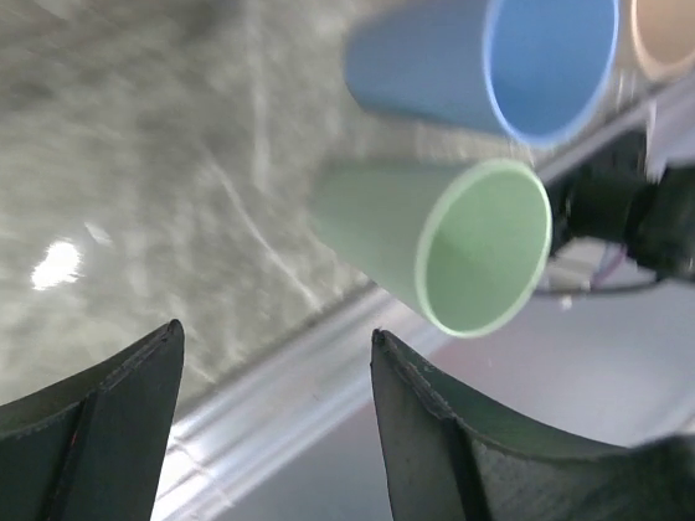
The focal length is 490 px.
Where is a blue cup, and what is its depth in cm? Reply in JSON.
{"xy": [516, 71], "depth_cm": 26.7}
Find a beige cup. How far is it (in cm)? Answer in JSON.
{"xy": [658, 25], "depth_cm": 28.2}
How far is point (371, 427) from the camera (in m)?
0.418
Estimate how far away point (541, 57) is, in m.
0.255
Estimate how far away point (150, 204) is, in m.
0.279
